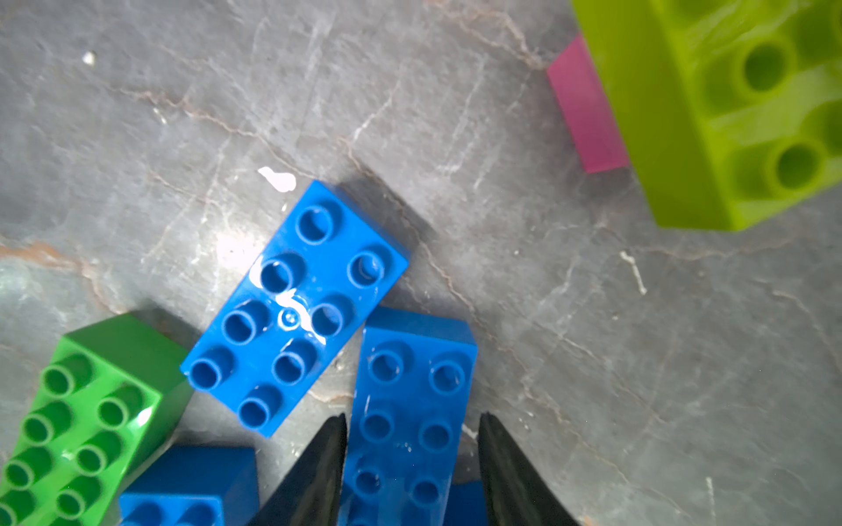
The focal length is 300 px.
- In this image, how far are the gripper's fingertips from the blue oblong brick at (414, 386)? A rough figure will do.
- 2 centimeters.
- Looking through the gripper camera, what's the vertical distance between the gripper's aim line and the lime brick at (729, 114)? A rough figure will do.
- Up: 9 centimeters.
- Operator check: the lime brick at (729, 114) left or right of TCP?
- Right.
